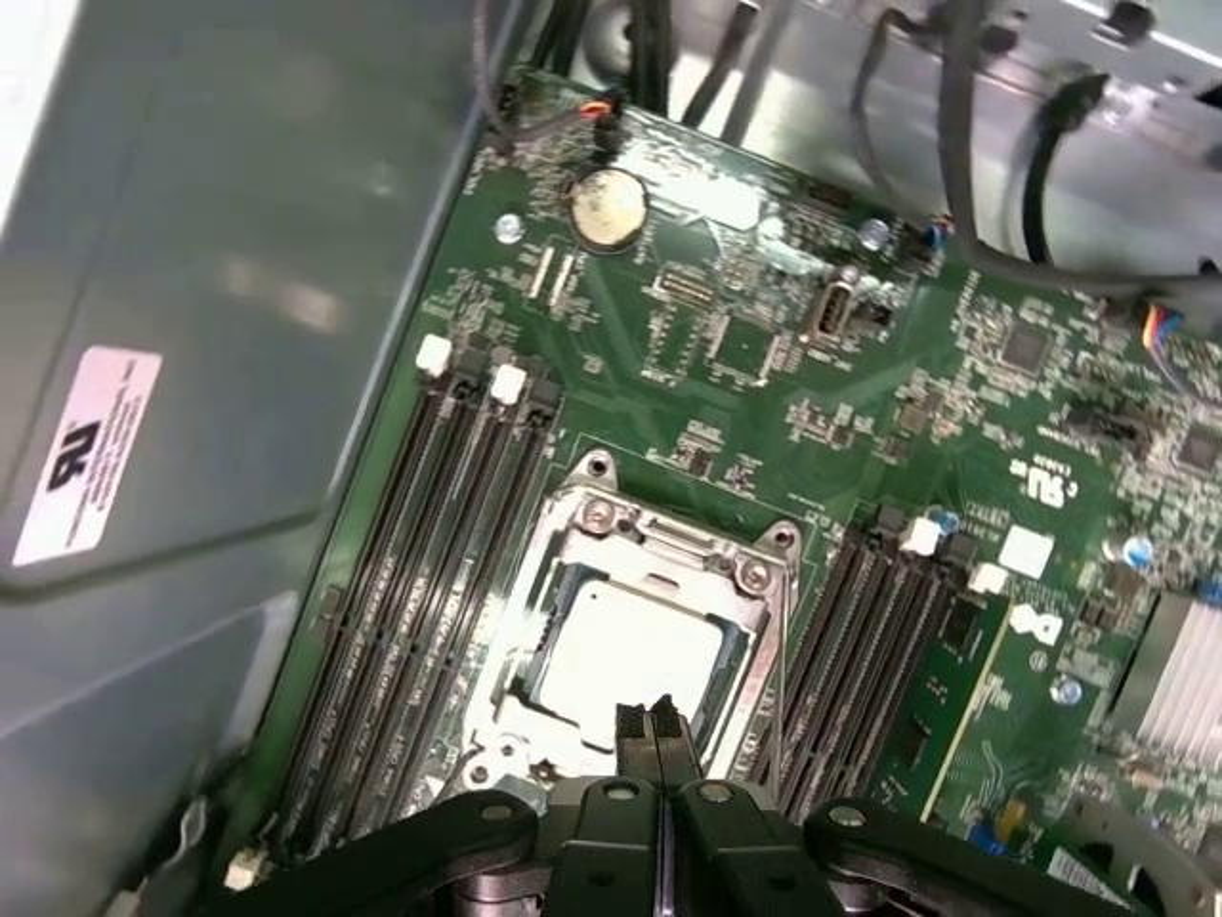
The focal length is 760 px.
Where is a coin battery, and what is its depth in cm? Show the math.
Location: (606, 207)
Edge pixels: (608, 169), (608, 247)
Size in pixels = 247 − 169 = 78 px
True size ≈ 2.1 cm
Distance from the camera = focal length × true size / size in pixels = 760 × 2.1 / 78 = 20.5 cm
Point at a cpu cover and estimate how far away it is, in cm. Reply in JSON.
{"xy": [674, 528], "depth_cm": 20.7}
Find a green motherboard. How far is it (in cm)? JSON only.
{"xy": [764, 346], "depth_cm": 21.1}
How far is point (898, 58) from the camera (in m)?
0.220
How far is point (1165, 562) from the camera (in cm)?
21.4
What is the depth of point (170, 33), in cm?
8.0
